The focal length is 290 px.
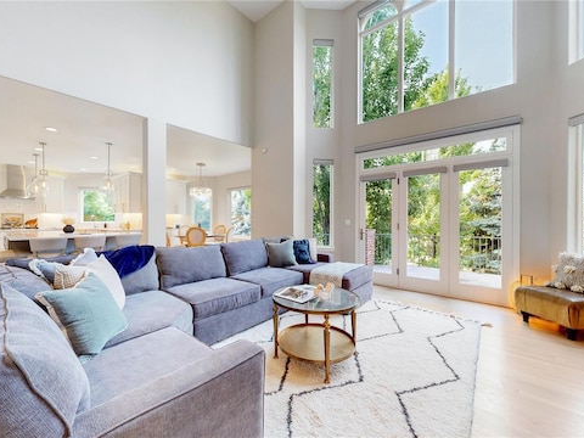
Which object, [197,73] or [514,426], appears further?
[197,73]

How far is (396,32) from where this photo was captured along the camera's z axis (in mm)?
4982

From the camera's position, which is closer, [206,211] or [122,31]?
[122,31]

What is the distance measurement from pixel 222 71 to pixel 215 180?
4.75 meters

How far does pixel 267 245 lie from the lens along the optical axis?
3.99 meters

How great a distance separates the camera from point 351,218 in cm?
524

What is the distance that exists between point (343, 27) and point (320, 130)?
6.50 feet

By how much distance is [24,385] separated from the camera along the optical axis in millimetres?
683

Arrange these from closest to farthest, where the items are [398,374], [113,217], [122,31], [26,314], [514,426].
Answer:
[26,314]
[514,426]
[398,374]
[122,31]
[113,217]

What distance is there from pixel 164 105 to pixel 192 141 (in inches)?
42.9

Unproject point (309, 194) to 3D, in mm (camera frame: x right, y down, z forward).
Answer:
(308, -460, 5352)

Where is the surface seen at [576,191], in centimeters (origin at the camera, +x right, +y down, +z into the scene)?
(325, -31, 345)

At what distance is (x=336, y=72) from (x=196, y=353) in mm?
5442

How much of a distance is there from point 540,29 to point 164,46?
4.96m

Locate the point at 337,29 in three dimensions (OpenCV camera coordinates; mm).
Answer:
(840, -3565, 5460)

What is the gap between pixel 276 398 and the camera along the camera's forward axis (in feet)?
6.01

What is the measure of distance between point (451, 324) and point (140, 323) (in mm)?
3017

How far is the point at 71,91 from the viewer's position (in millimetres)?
3188

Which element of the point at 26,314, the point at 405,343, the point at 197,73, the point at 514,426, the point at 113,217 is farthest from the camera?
the point at 113,217

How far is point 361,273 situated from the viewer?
12.1ft

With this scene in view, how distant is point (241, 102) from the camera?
5.47m

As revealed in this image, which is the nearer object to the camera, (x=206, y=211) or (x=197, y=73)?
(x=197, y=73)

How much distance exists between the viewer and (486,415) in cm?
179
